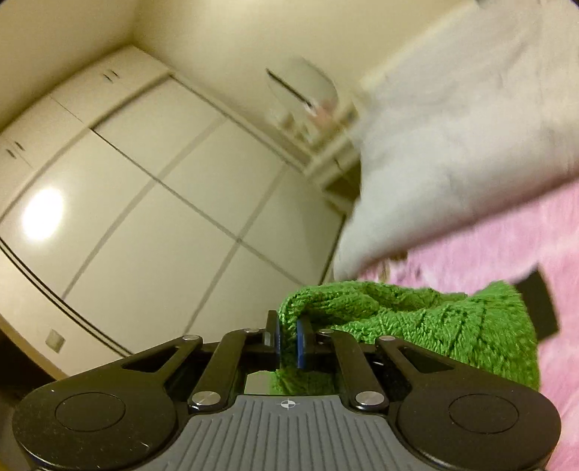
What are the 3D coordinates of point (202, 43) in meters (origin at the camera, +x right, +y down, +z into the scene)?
(-0.603, -1.361, 1.555)

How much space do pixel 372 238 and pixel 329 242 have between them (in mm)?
1254

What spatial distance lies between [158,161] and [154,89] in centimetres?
67.1

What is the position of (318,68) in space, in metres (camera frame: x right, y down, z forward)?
(0.185, -1.063, 1.543)

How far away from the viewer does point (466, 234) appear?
568mm

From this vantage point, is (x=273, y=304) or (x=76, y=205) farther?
(x=273, y=304)

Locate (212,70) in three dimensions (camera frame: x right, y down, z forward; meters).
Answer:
(-0.557, -1.205, 1.720)

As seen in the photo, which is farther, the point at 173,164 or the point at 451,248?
the point at 173,164

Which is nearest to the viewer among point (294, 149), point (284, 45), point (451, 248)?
point (451, 248)

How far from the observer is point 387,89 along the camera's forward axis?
42.75 inches

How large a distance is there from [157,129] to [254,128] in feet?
2.45

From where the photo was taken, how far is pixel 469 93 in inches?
27.12

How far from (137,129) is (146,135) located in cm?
8.3

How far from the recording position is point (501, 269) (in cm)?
43.1

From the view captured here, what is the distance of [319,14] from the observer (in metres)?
1.25

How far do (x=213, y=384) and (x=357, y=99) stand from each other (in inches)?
73.09

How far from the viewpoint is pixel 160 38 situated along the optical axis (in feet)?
5.10

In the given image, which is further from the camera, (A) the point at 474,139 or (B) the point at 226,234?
(B) the point at 226,234

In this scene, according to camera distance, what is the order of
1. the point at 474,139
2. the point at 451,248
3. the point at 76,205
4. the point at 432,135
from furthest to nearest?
the point at 76,205, the point at 432,135, the point at 451,248, the point at 474,139

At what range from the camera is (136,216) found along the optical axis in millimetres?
1370

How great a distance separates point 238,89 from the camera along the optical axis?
180.0cm

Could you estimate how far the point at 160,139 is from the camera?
1.59 metres

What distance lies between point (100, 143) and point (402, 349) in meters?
1.85
